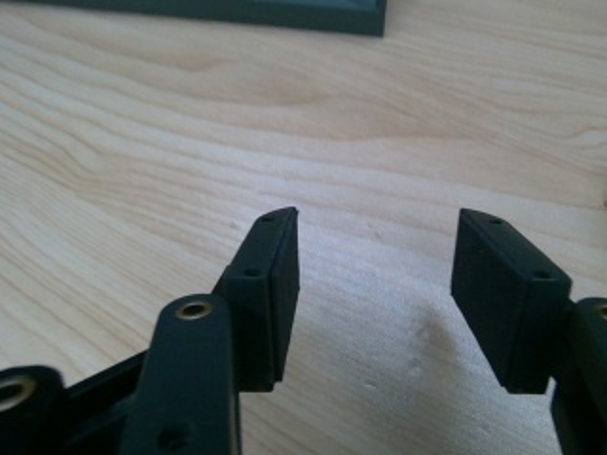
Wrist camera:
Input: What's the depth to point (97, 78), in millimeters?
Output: 186 millimeters
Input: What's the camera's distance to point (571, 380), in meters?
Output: 0.062 meters
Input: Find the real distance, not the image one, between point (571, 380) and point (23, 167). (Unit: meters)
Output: 0.182 meters
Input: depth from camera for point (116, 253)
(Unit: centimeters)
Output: 13.7 centimeters
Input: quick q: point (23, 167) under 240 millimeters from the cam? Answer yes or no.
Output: Yes
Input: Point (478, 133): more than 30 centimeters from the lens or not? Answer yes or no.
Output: No
